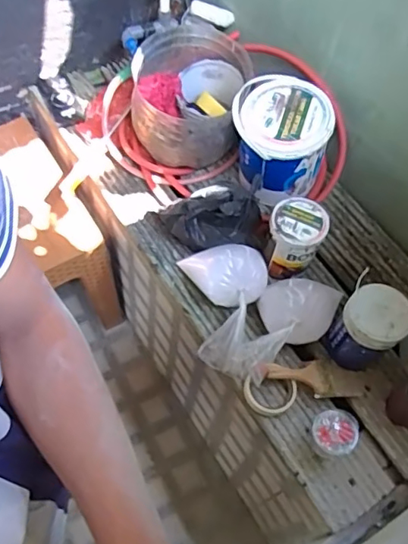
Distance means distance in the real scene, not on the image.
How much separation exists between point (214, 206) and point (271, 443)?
1.521 ft

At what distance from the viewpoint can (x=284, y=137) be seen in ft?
3.510

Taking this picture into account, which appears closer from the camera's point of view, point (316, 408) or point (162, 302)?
point (316, 408)

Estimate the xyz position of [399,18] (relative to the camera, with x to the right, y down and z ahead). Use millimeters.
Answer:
(378, -494, 1090)

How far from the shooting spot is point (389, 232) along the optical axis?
1.188 meters

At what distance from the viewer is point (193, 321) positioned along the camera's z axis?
1.091 meters

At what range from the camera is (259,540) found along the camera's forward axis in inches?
56.37

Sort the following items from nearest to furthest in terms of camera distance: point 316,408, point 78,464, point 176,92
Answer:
point 78,464, point 316,408, point 176,92

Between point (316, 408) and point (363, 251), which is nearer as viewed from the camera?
point (316, 408)

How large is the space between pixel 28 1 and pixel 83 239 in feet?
1.706

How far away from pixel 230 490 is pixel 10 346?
1.248 m

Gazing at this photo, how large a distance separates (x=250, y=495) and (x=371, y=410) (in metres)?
0.463

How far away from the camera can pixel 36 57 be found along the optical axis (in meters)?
1.262

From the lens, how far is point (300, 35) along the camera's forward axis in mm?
1254

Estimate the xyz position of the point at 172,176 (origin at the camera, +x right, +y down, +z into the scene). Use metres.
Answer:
(-0.073, -0.217, 1.222)

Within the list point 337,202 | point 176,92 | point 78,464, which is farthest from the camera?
point 337,202

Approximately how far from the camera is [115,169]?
4.037 feet

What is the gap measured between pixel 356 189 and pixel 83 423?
3.191 feet

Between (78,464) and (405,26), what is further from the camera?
(405,26)

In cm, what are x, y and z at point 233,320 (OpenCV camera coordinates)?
(5.7, 9.3, 103.8)

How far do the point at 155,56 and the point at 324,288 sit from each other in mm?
631

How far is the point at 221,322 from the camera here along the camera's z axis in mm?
1085

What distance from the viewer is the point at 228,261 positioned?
40.91 inches
